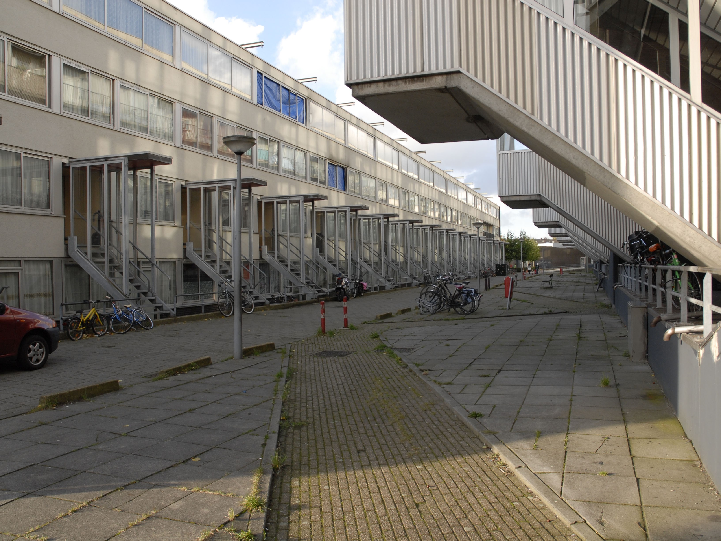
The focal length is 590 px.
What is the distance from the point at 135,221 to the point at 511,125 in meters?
13.3

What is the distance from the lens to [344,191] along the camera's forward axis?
34134 mm

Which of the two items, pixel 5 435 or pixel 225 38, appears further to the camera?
pixel 225 38

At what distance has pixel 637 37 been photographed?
8.96 m

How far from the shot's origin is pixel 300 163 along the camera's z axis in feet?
94.2

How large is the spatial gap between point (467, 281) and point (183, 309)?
26.6 metres

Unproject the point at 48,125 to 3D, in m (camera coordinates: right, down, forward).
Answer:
(-8.02, -3.73, 15.26)

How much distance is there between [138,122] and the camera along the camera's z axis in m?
18.4

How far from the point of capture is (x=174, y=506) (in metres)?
3.88

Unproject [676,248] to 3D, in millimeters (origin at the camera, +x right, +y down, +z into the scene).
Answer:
(3641, -249, 6778)

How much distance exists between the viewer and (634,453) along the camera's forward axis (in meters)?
4.80

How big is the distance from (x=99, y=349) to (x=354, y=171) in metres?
25.6

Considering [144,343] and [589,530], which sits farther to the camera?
[144,343]

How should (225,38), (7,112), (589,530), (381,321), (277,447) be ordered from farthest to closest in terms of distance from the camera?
1. (225,38)
2. (381,321)
3. (7,112)
4. (277,447)
5. (589,530)

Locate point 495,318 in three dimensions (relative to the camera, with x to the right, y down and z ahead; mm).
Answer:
(3715, 1327, 16281)

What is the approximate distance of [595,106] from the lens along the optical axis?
689 centimetres

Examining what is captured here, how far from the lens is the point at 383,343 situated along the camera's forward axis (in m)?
12.2

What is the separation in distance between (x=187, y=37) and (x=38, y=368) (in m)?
15.2

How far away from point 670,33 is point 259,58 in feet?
66.7

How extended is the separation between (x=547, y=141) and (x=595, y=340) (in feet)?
17.7

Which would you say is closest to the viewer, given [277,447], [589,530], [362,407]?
[589,530]

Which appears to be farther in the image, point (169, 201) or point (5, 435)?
point (169, 201)

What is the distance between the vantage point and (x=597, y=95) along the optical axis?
6.90 m
